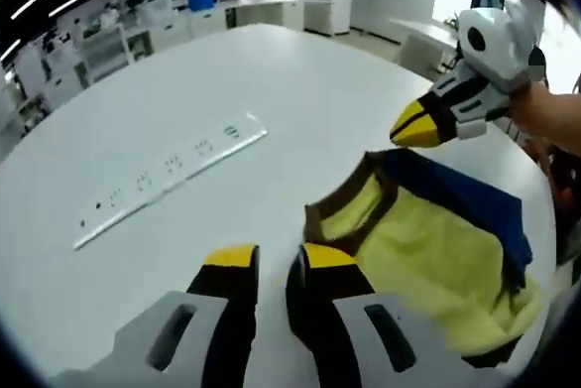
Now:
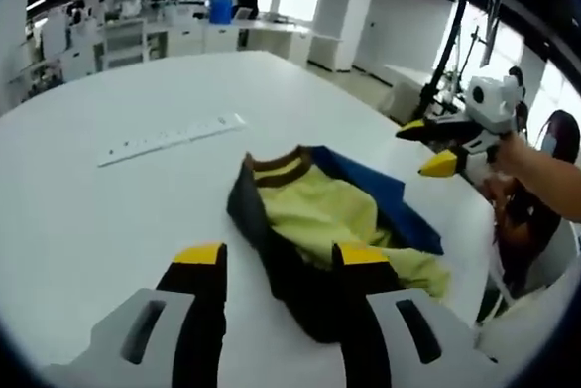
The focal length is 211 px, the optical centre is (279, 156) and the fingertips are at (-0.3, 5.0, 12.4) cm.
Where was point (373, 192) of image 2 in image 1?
[494, 225]
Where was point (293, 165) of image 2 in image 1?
[369, 193]
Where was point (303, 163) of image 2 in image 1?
[382, 186]
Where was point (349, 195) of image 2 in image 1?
[466, 237]
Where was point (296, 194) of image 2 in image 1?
[387, 247]
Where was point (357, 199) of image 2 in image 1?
[478, 243]
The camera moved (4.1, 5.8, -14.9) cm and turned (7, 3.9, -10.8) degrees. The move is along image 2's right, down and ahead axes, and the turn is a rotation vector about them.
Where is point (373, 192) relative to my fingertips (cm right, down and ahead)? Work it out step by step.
In image 1: (494, 225)
Lens distortion: too large to triangulate
Depth by eye ≈ 25.0 cm
Right of the camera ≈ 12.1 cm
Down from the camera ≈ 4.5 cm
From the fingertips = (right, down, depth) − fingertips = (12.1, 4.5, 25.0) − (-0.3, 5.0, 12.4) = (12.4, -0.5, 12.6) cm
Would the fingertips close on that exact spot? no
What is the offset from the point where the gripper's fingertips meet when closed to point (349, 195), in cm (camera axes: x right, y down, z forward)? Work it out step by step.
In image 1: (466, 237)
Lens distortion: too large to triangulate
Depth by eye ≈ 25.1 cm
Right of the camera ≈ 8.8 cm
Down from the camera ≈ 4.9 cm
From the fingertips = (right, down, depth) − fingertips = (8.8, 4.9, 25.1) − (-0.3, 5.0, 12.4) = (9.1, -0.1, 12.7) cm
Would the fingertips close on that exact spot? no
